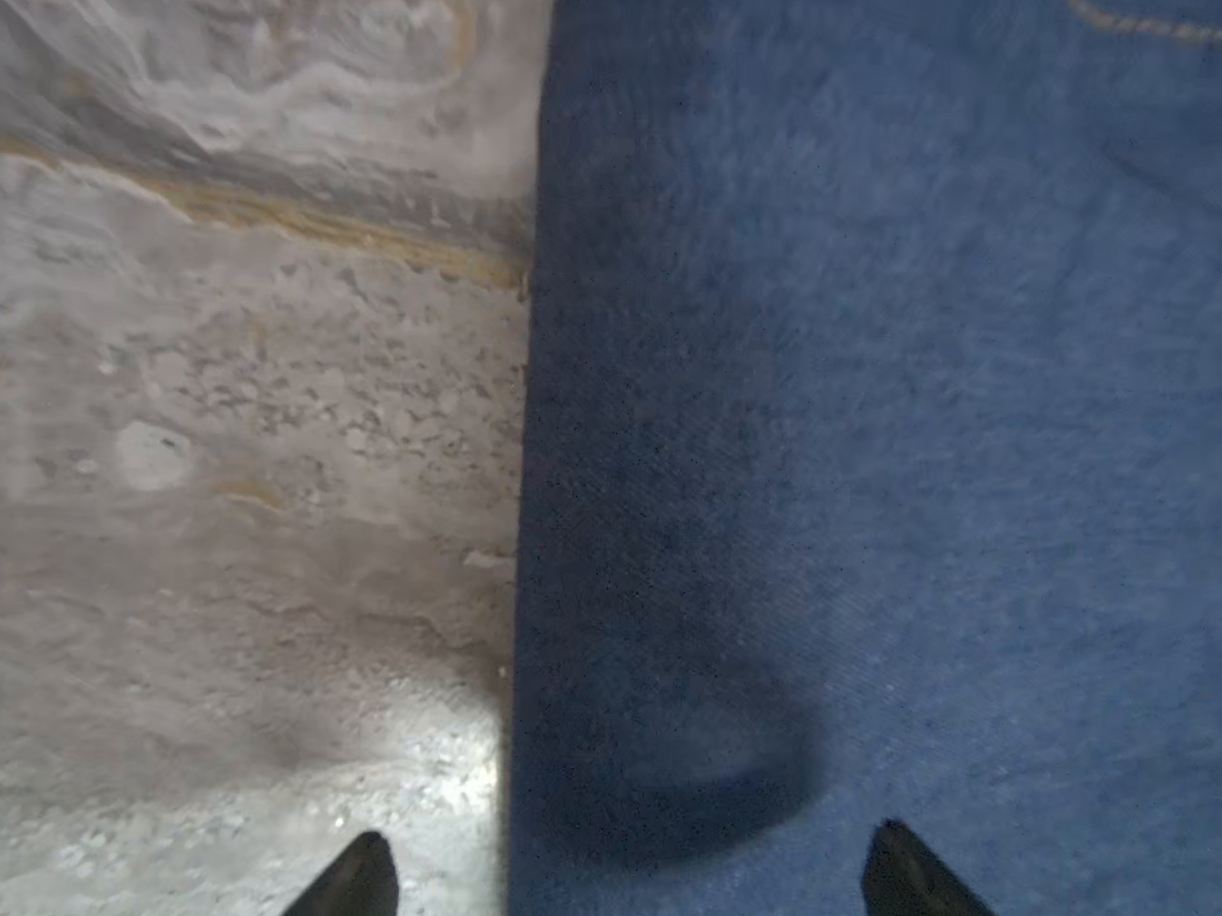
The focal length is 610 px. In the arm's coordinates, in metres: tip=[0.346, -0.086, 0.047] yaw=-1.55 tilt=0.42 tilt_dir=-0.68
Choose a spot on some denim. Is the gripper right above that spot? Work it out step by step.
Denim: pixel (1044, 469)
Going straight down, the gripper lands at: (577, 756)
Gap right in the image ≈ 0.071 m
Gap up in the image ≈ 0.057 m
Image right, in the arm's axes = (cos(yaw), sin(yaw)) = (cos(-1.55), sin(-1.55)) = (0.021, -1.000)
Image up, in the arm's axes = (-sin(yaw), cos(yaw)) = (1.000, 0.021)
Move = gap right × image right + gap up × image up = 0.071 × (0.021, -1.000) + 0.057 × (1.000, 0.021) = (0.058, -0.070) m
New position = tip + move = (0.346, -0.086) + (0.058, -0.070) = (0.404, -0.156) m
Distance to move = √(0.058² + (-0.070)²) = 0.091 m
Lined up (within 0.02 m)? 0.091 ≥ 0.02, so no
